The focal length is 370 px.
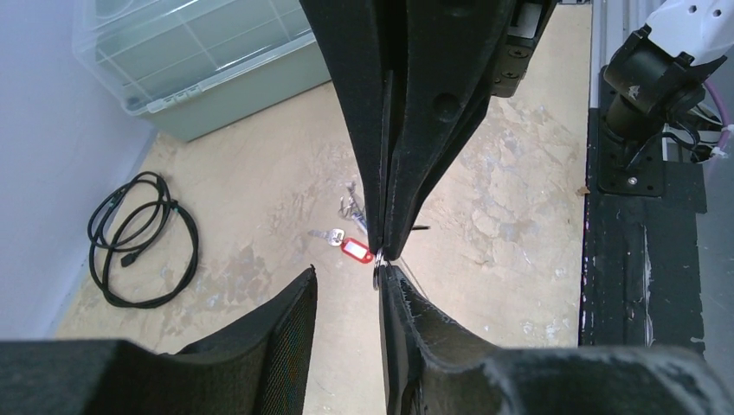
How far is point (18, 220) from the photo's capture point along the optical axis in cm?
52.3

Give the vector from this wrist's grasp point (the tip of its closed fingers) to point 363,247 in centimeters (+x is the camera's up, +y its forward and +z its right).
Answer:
(-2.5, 35.3, -0.4)

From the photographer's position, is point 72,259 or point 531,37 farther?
point 72,259

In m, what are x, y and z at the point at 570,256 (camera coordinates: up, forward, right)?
(-0.055, 0.443, 0.237)

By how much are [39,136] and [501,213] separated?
664 millimetres

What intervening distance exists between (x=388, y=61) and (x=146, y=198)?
2.105 feet

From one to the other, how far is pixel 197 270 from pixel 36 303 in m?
0.257

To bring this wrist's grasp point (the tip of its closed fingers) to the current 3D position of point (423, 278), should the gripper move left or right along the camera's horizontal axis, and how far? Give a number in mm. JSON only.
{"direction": "right", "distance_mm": 72}

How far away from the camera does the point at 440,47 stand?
0.289 ft

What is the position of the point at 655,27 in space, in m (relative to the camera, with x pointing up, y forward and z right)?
(0.175, 0.351, 0.270)

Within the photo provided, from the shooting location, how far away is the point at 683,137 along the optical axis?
1.502 ft

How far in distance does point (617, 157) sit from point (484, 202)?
17.3 centimetres

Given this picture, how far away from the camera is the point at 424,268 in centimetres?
47.5

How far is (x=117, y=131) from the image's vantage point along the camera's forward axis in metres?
0.639

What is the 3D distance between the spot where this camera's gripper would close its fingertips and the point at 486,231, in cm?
36.3

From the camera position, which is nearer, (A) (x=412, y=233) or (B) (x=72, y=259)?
(A) (x=412, y=233)

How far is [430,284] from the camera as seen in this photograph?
465 mm

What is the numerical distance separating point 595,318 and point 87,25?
71.6 cm

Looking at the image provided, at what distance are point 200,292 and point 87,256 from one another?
0.237 meters

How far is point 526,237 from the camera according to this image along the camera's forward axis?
463 mm

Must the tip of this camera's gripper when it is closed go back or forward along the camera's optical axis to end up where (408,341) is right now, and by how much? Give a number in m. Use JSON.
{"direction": "back", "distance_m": 0.069}

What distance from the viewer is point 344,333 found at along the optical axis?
1.519 feet

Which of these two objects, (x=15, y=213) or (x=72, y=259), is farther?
(x=72, y=259)

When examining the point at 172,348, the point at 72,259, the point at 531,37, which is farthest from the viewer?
the point at 72,259

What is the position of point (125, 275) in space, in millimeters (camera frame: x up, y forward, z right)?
(-100, 566, -381)

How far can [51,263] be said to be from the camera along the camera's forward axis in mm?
569

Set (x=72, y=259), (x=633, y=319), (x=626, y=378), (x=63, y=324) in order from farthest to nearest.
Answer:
(x=72, y=259) → (x=63, y=324) → (x=633, y=319) → (x=626, y=378)
